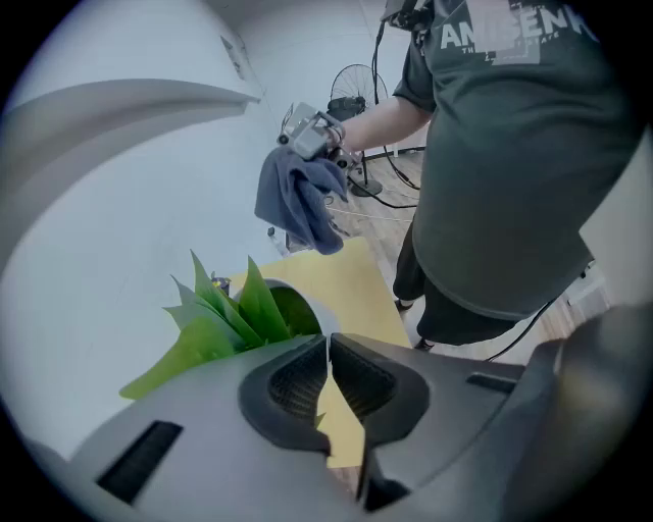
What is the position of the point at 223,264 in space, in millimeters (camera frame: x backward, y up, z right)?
(-630, -19, -472)

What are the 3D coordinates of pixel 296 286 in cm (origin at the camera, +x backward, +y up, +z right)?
(-46.8, -8.3, -9.4)

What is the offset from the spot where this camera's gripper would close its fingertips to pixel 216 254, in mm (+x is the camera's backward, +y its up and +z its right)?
(-492, 81, -499)

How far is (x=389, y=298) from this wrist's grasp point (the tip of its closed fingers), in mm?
324

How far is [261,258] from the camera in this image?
39.14 inches

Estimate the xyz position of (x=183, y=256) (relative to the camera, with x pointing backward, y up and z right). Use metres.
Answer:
(-0.423, 0.014, -0.504)

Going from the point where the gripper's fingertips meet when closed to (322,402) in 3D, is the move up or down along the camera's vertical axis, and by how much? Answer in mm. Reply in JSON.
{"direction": "down", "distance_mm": 290}

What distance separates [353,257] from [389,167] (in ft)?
7.910

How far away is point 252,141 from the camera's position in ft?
4.176

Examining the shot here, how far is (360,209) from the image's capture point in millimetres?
1717

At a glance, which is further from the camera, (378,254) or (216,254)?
(378,254)

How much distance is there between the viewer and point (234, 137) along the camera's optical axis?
932 mm

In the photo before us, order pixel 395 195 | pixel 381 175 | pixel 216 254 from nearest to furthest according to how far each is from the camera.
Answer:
pixel 216 254 → pixel 395 195 → pixel 381 175

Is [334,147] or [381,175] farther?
[381,175]

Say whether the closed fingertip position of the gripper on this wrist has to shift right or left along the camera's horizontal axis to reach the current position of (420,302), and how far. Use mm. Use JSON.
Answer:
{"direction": "right", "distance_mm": 693}

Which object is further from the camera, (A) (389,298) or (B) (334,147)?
(A) (389,298)

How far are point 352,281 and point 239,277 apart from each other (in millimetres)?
418

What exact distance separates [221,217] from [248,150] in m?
0.948

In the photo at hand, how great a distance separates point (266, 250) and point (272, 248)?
0.112 metres

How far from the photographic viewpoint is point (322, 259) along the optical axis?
50.5 centimetres

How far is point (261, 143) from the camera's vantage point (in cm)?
150.3

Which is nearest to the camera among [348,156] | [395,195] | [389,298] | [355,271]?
[348,156]

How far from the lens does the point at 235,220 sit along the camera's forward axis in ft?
2.629

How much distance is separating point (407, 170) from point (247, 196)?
2.269m

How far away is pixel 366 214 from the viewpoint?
1.648 meters

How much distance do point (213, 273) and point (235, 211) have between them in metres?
0.570

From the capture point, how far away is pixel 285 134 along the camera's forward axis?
205 mm
